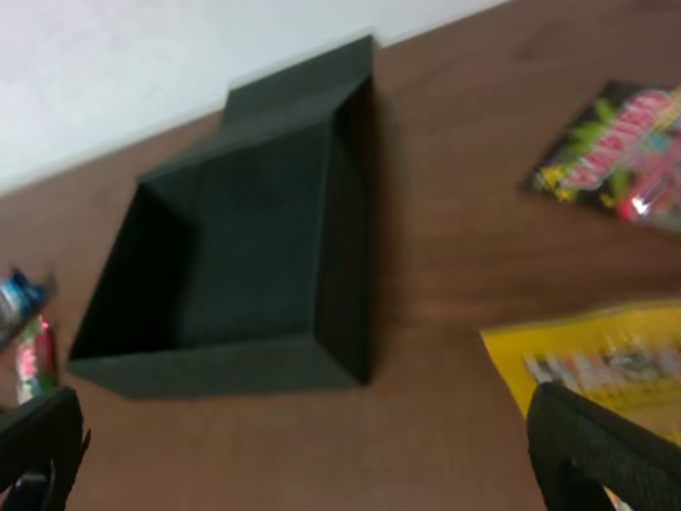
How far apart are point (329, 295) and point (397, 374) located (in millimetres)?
69

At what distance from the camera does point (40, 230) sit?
1.857ft

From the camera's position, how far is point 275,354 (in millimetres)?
255

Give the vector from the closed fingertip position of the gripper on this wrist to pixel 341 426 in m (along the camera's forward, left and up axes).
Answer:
(0.190, -0.009, -0.071)

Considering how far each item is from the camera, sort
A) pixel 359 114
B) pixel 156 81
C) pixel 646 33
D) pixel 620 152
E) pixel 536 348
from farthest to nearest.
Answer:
pixel 156 81, pixel 359 114, pixel 646 33, pixel 620 152, pixel 536 348

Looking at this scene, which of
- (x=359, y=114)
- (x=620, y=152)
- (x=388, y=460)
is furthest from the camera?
(x=359, y=114)

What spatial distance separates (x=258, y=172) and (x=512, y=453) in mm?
267

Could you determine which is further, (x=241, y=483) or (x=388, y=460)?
(x=241, y=483)

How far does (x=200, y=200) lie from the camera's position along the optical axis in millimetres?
407

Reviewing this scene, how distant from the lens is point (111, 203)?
1.747 feet

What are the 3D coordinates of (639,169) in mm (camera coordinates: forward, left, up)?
(303, -185, 54)

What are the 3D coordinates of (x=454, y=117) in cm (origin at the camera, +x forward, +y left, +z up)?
(39.1, -9.4, 11.5)

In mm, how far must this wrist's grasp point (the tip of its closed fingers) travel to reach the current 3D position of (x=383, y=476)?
192

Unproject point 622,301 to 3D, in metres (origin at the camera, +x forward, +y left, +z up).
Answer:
(0.266, -0.154, -0.025)

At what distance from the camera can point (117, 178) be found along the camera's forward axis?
1.838ft

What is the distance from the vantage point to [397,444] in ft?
0.877

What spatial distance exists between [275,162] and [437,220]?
5.31 inches

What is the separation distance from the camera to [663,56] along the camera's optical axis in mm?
346

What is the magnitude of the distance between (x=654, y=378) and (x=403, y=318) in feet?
0.444

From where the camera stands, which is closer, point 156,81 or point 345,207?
point 345,207

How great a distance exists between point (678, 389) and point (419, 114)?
0.280 meters

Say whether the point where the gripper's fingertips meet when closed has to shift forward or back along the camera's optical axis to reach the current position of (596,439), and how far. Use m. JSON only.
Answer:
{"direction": "back", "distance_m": 0.019}

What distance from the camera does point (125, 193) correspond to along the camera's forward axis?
1.743ft

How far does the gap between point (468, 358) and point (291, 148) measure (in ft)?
0.653

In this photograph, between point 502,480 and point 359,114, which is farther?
point 359,114

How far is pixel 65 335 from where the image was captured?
43.1 cm

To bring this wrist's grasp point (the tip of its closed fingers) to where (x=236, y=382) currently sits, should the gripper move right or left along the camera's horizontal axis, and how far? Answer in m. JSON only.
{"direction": "left", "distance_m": 0.060}
